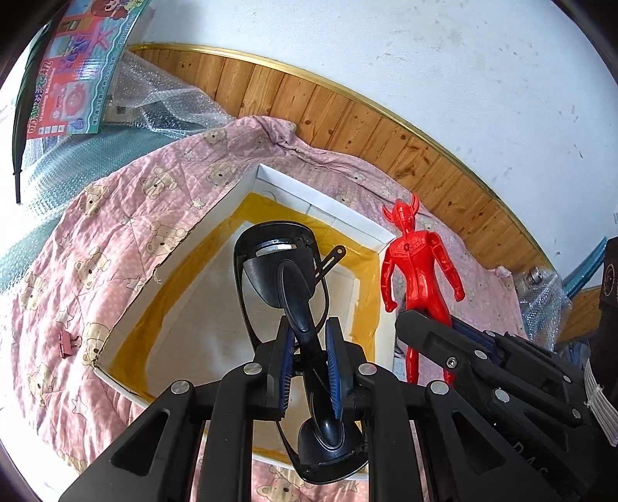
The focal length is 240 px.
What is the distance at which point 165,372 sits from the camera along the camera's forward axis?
211 millimetres

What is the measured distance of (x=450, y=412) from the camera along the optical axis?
0.052 meters

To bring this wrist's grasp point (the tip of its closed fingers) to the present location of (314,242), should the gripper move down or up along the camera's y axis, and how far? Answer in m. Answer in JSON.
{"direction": "up", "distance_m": 0.045}

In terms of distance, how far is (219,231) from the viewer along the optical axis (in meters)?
0.277

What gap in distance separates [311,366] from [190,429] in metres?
0.065

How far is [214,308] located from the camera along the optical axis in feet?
0.932

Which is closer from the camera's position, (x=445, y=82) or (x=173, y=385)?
(x=173, y=385)

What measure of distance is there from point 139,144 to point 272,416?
2.084 ft

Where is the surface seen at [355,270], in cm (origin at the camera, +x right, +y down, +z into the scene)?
(7.7, 1.5, 39.0)

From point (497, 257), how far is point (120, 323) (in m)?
0.998

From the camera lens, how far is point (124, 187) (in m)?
0.296

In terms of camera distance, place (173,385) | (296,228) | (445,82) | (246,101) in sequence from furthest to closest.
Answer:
(246,101) → (445,82) → (296,228) → (173,385)

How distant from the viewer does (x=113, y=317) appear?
0.694ft

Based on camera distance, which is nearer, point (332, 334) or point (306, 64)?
point (332, 334)

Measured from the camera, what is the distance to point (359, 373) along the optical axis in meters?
0.076

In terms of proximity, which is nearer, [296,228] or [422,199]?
[296,228]

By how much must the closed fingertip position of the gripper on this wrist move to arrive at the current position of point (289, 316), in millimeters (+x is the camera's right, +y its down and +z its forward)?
(-9, -9, -22)

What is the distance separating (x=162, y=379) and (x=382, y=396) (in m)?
0.249

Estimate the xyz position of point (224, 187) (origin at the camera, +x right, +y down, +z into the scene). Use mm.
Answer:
(-160, -142, 416)

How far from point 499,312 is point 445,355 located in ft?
2.493

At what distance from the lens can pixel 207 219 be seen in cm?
22.2

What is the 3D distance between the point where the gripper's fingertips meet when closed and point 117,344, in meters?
0.152

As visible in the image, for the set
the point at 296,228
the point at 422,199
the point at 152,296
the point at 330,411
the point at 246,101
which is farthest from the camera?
the point at 422,199

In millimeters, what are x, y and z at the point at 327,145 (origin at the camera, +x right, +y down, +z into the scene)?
(51, -316, 589)

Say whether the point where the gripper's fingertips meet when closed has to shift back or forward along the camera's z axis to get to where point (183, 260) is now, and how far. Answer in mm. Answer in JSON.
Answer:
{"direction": "forward", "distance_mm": 78}

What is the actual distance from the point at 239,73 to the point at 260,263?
0.648m

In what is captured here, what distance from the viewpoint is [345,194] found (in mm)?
552
